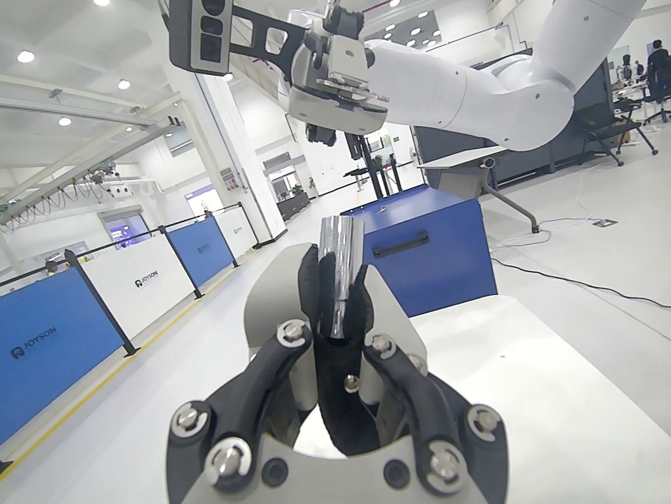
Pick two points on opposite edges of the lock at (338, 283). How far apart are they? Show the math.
Physical size ≈ 5.2 cm
Opposite edges: (336, 337), (342, 215)
Size in pixels = √((342 − 336)² + (337 − 215)²) = 122 px
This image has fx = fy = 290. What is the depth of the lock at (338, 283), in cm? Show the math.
Depth = focal length × physical size ÷ size in pixels = 290 × 5.2 ÷ 122 = 12.4 cm
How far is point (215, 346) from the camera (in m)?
2.484
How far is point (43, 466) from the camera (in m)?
1.667
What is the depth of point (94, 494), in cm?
130.7
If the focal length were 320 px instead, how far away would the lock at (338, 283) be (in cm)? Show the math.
Depth = focal length × physical size ÷ size in pixels = 320 × 5.2 ÷ 122 = 13.6 cm
